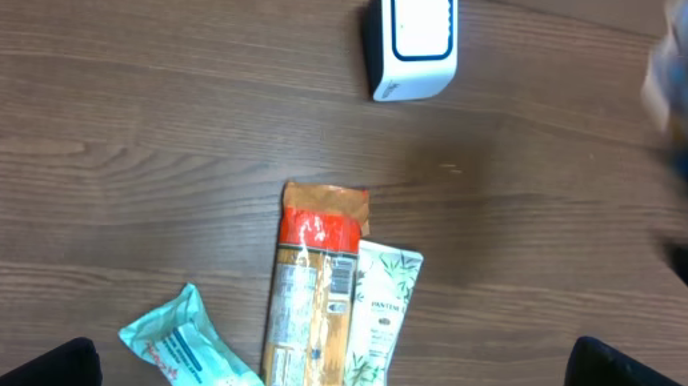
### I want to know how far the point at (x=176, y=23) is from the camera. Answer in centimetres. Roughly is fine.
48 cm

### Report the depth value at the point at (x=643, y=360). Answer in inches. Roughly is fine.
23 in

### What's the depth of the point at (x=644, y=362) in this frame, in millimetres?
585 mm

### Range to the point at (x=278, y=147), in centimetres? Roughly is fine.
49 cm

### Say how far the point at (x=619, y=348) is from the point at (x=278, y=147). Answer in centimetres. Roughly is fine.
52 cm

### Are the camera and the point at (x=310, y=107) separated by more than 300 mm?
Yep

